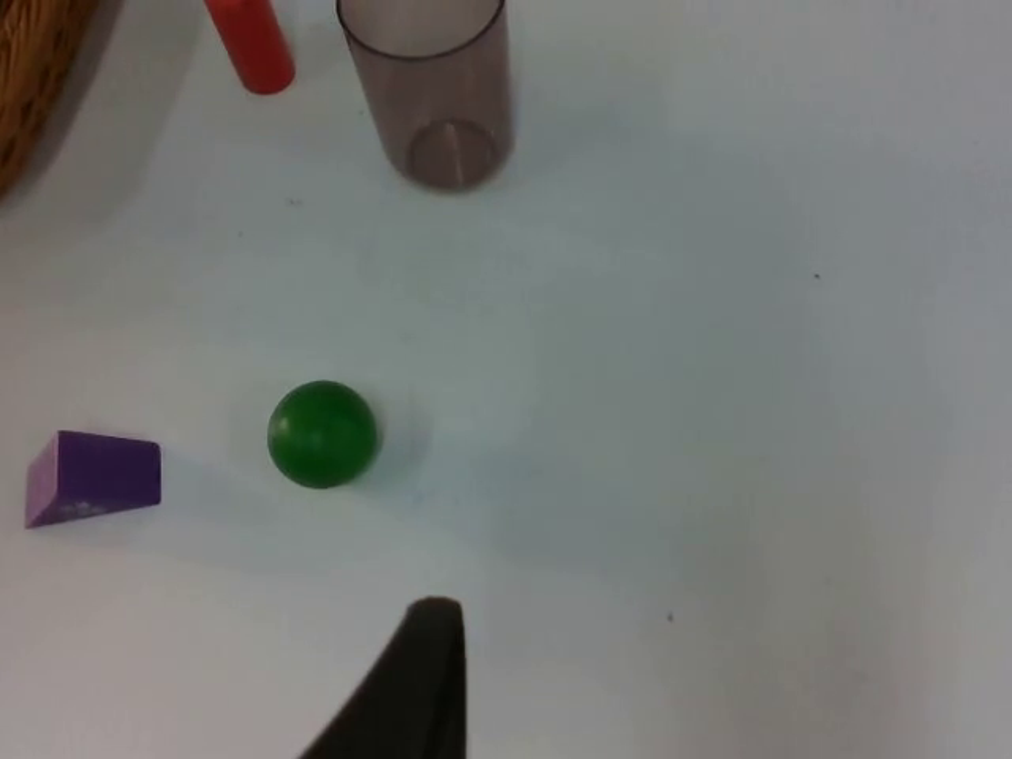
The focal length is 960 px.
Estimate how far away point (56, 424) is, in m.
0.435
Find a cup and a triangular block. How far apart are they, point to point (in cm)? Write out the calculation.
Cup: at (430, 87), depth ~ 39.6 cm
Triangular block: at (94, 479), depth ~ 39.5 cm
Gap in the image plane ~ 21.1 cm
Depth gap = 39.6 - 39.5 = 0.1 cm
Distance = sqrt(gap in the image plane**2 + depth gap**2) = sqrt(21.1**2 + 0.1**2) = 21.1 cm
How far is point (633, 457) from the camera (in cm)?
40.9
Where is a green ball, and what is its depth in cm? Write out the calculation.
Pixel: (324, 435)
Edges: (269, 452), (374, 417)
Apparent size = sqrt((374 - 269)**2 + (452 - 417)**2) = 111 px
Physical size ~ 4.4 cm
Distance = focal length * physical size / apparent size = 960 * 4.4 / 111 = 38.1 cm
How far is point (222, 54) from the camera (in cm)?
52.1
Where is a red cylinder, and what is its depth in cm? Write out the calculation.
Pixel: (250, 45)
Edges: (228, 52), (280, 29)
Apparent size = sqrt((280 - 228)**2 + (52 - 29)**2) = 57 px
Physical size ~ 2.8 cm
Distance = focal length * physical size / apparent size = 960 * 2.8 / 57 = 47.2 cm
